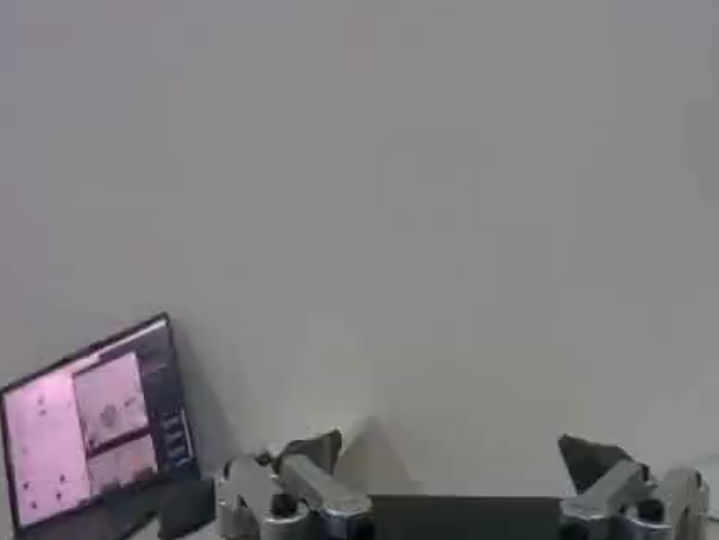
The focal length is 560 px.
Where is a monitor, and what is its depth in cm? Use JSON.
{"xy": [95, 429], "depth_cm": 83.5}
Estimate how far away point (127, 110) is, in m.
0.810
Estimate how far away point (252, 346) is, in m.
0.809
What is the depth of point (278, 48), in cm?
74.0
